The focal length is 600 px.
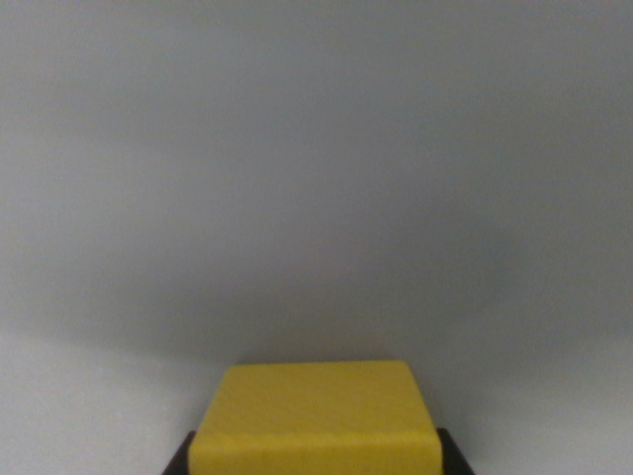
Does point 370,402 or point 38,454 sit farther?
point 38,454

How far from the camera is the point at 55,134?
14.1 cm

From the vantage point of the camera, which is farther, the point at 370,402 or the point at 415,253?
the point at 415,253

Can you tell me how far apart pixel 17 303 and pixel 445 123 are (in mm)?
110

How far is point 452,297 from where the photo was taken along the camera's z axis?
146 mm

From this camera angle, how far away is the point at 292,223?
144 mm

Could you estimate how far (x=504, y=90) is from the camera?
141 mm

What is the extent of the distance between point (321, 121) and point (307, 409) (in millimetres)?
65

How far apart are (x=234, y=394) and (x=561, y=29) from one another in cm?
11.0

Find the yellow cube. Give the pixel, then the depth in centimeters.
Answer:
(315,416), 11.7 centimeters

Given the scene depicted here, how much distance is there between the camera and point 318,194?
14.3 cm

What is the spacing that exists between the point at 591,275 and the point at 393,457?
0.07 metres

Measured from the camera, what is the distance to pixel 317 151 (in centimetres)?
14.2

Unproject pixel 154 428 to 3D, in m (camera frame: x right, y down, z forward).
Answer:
(-0.040, 0.045, 0.148)

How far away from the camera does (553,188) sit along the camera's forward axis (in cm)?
14.3

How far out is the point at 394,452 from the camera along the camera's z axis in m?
0.11

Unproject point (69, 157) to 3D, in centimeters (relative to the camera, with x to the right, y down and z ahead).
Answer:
(-5.8, -2.0, 14.2)
